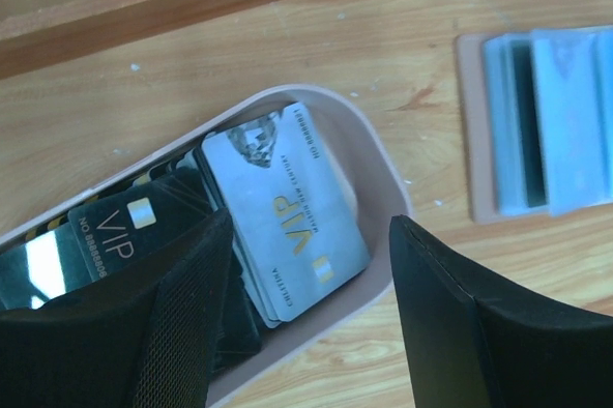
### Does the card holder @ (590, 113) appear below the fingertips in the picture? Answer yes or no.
No.

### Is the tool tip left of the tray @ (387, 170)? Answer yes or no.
Yes.

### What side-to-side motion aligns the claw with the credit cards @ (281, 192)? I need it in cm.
1.4 cm to the left.

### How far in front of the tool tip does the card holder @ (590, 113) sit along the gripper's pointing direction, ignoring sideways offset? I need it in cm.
10.3 cm ahead.

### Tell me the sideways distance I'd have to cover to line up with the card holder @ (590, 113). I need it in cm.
Best guess: 15.2 cm to the right.

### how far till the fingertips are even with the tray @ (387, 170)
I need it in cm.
4.6 cm more.

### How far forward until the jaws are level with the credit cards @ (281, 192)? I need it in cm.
Approx. 3.7 cm.

